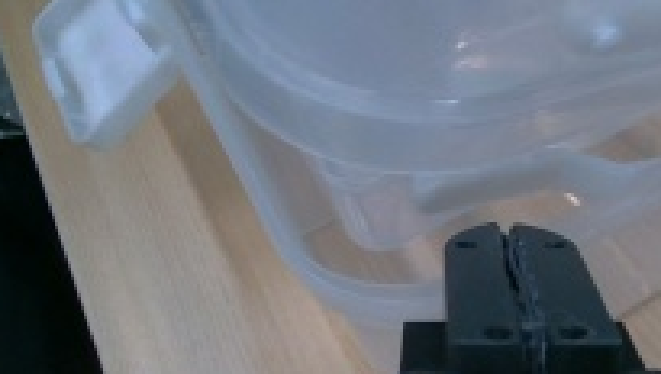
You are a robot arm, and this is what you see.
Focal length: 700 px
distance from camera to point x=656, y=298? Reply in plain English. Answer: From where the picture was taken, point x=656, y=298 is about 0.238 metres away.
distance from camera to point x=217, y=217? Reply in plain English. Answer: From where the picture was taken, point x=217, y=217 is about 0.301 metres away.
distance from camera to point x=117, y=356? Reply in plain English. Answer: From where the picture was taken, point x=117, y=356 is about 0.276 metres away.
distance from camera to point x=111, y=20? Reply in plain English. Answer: From where the picture was taken, point x=111, y=20 is about 0.269 metres away.
